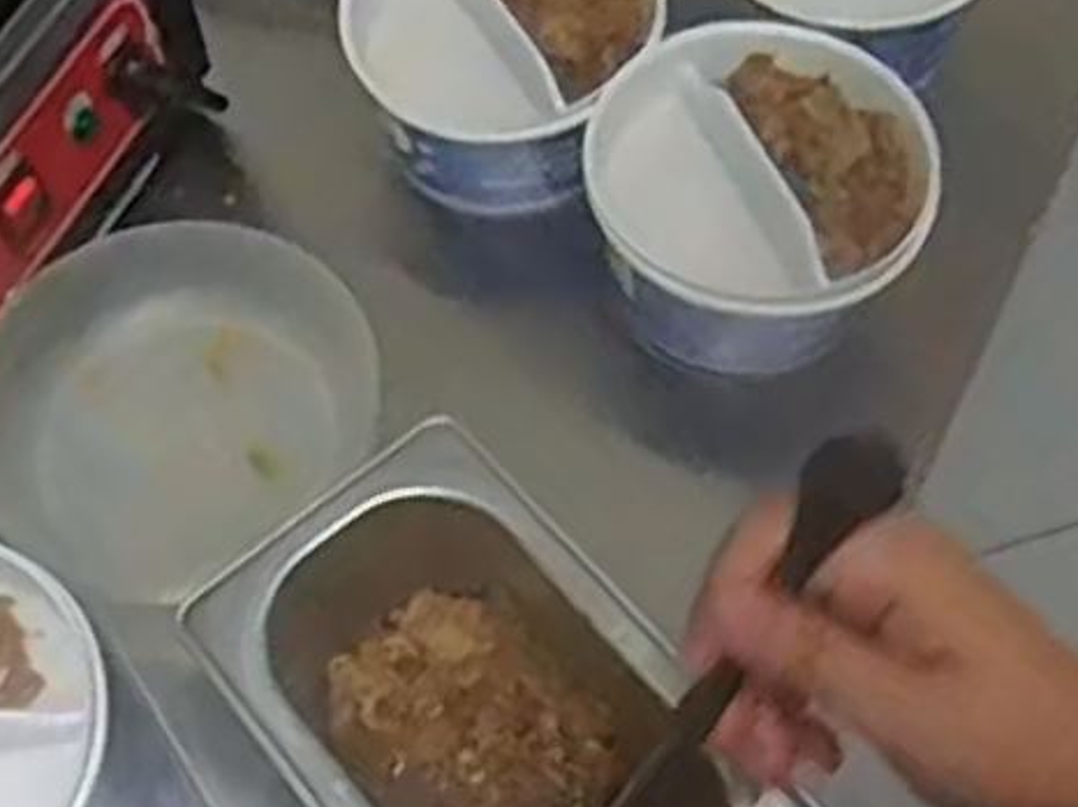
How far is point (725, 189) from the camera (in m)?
0.58
